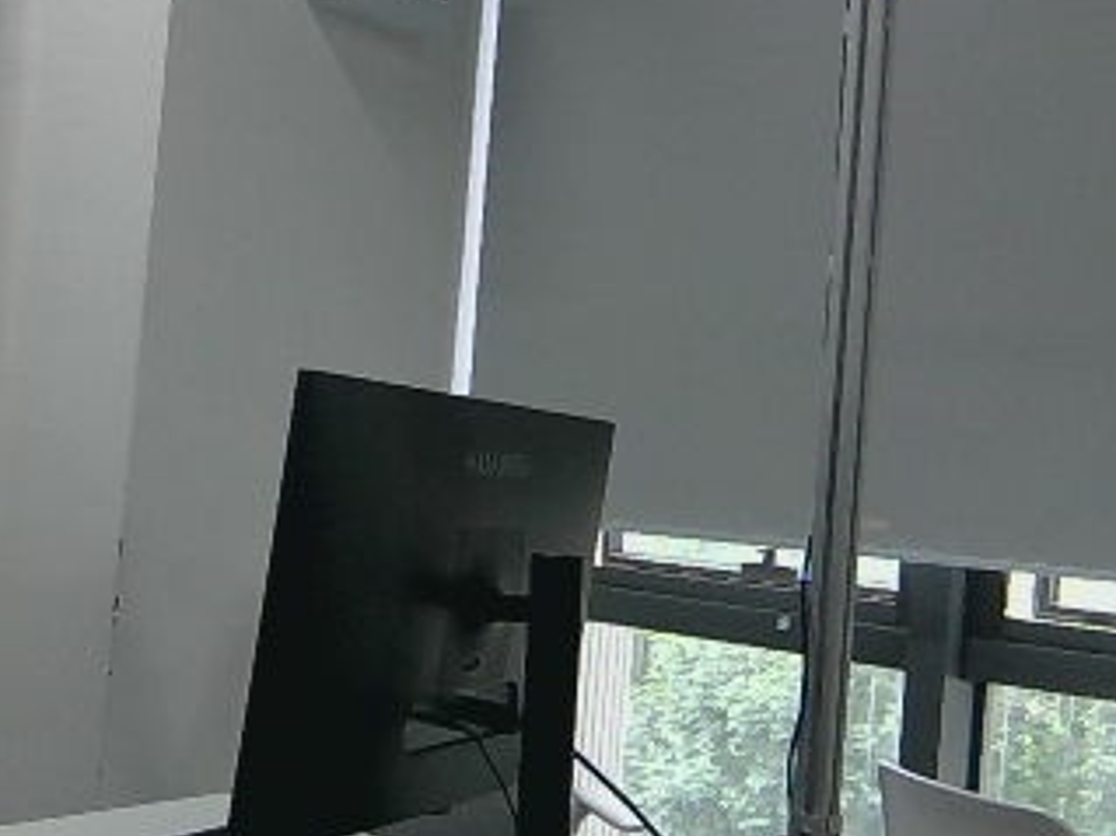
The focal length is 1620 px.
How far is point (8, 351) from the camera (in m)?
2.505
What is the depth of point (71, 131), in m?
2.462
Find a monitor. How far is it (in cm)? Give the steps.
Position in the image: (414, 676)
Endpoints: (400, 821), (466, 396)
Apparent size = sqrt((466 - 400)^2 + (821 - 396)^2) = 430 px
True size ≈ 31.3 cm
Depth = focal length * true size / apparent size = 1620 * 31.3 / 430 = 117.9 cm
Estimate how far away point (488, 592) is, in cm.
125.2
